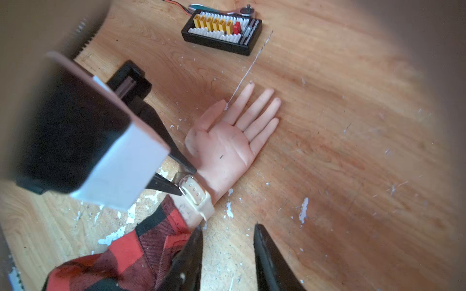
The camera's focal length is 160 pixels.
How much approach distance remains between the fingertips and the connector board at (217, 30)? 29.9cm
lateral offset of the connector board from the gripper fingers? 2.3cm left
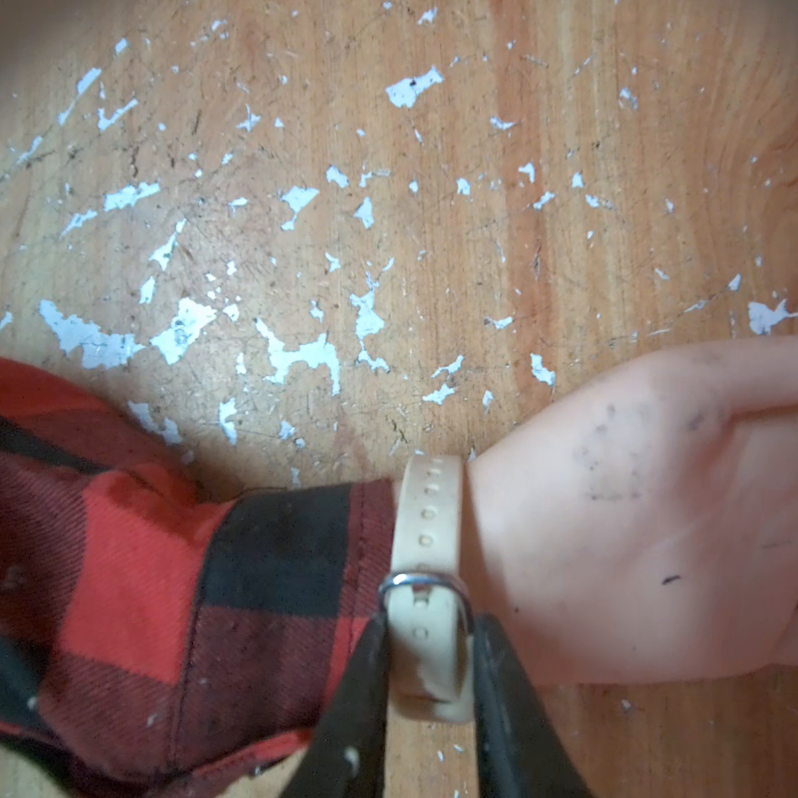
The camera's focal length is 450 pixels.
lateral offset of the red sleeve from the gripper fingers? 7.1cm left
